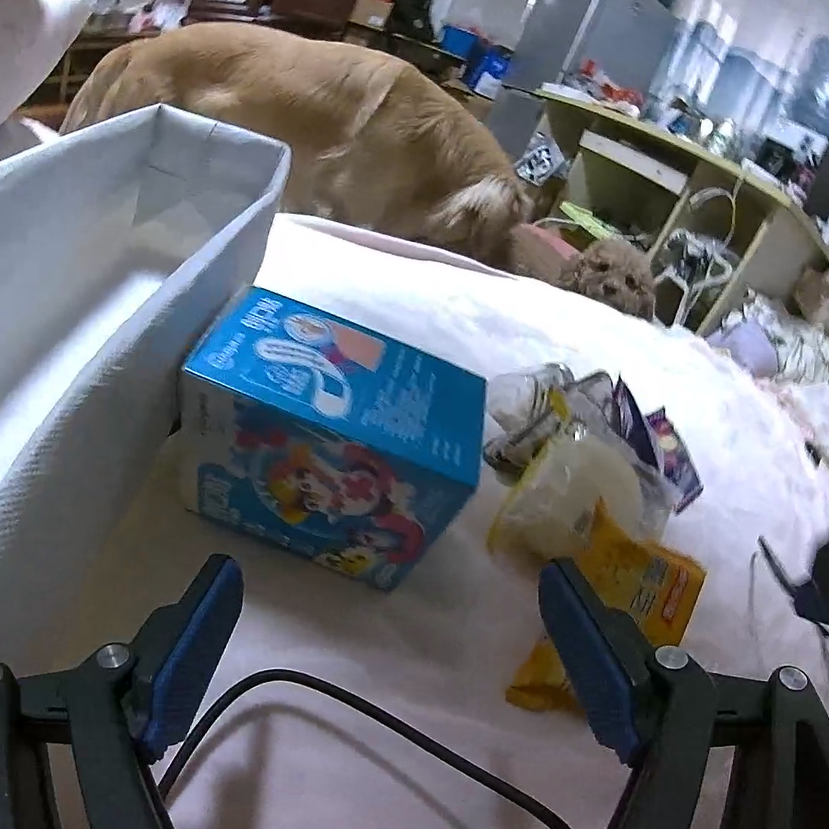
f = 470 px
The span of the blue carton at (x=334, y=429) from edge to edge is 99 mm.
The photo places the blue carton at (x=334, y=429) at a depth of 139 mm.
